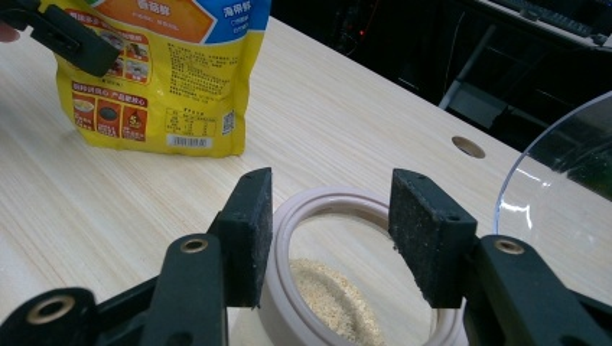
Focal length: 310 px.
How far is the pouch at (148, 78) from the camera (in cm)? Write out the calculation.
Actual size: about 13.4 cm
Opposite edges: (57, 78), (248, 78)
Size in pixels = 248 - 57 = 191 px
Distance from the camera = focal length * actual size / size in pixels = 310 * 13.4 / 191 = 21.7 cm
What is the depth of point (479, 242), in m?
0.071
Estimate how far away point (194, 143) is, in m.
0.252
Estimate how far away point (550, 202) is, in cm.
12.1
